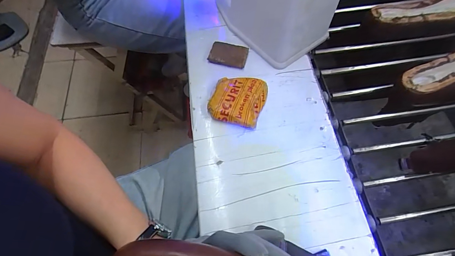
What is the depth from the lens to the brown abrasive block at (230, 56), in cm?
50.0
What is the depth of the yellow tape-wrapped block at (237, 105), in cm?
45.0
